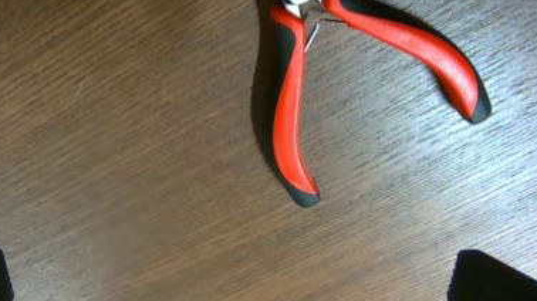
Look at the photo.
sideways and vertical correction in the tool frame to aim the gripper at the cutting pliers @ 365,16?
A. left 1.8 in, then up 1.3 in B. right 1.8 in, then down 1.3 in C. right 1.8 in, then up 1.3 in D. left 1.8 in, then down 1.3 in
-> C
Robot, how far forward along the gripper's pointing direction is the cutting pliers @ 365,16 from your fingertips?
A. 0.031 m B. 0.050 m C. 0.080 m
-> C
